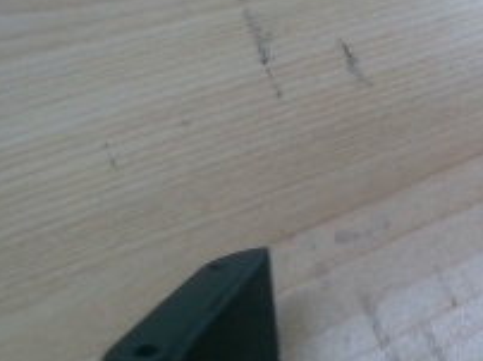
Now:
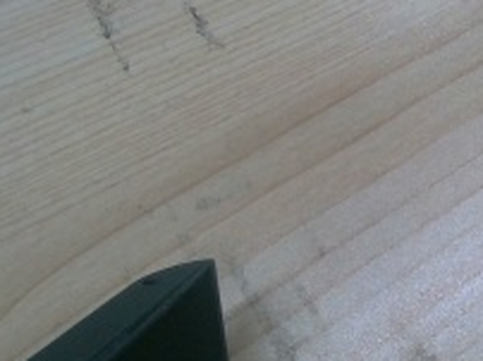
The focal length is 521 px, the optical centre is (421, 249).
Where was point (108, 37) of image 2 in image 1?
[265, 63]
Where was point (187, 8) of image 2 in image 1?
[340, 44]
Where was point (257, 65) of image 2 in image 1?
[402, 108]
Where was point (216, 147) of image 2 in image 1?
[358, 182]
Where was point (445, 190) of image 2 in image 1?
out of view
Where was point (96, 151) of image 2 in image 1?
[245, 171]
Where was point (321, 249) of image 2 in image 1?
[453, 300]
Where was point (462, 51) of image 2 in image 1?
out of view
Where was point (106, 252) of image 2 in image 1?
hidden
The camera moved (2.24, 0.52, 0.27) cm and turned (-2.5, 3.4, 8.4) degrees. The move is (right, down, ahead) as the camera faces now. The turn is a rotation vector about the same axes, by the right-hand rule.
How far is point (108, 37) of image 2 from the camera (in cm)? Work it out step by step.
Match in image 1: (265, 63)
Lens distortion: small
Corrected for the turn = (265, 63) rotated by (2.5, -3.4, -8.4) degrees = (200, 61)
Shift in x = 200 - 108 = 92 px
Pixels from centre = 200 - 421 = -221 px
Depth = (focal length · move right - pixels from centre · move ahead) / shift = (521 · 2.24 - (-221) · 0.27) / 92 = (1167.04 - (-59.67)) / 92 = 1226.71 / 92 = 13.3 cm
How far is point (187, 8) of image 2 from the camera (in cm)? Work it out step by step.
Match in image 1: (340, 44)
Lens distortion: small
Corrected for the turn = (340, 44) rotated by (2.5, -3.4, -8.4) degrees = (274, 31)
Shift in x = 274 - 187 = 87 px
Pixels from centre = 274 - 421 = -147 px
Depth = (focal length · move right - pixels from centre · move ahead) / shift = (521 · 2.24 - (-147) · 0.27) / 87 = (1167.04 - (-39.69)) / 87 = 1206.73 / 87 = 13.9 cm
